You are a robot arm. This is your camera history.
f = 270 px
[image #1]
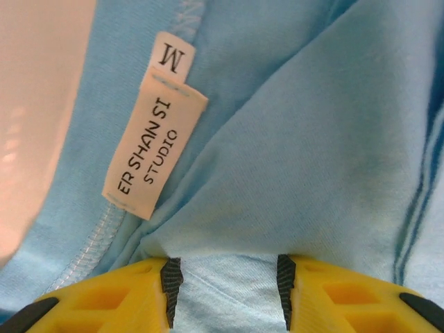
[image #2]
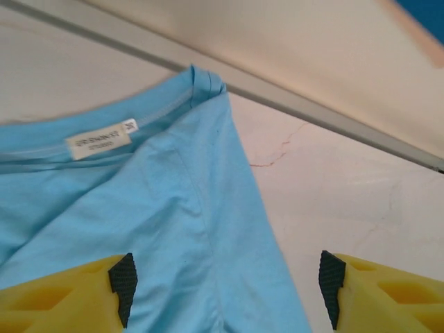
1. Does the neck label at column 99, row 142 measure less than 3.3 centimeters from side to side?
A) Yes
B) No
A
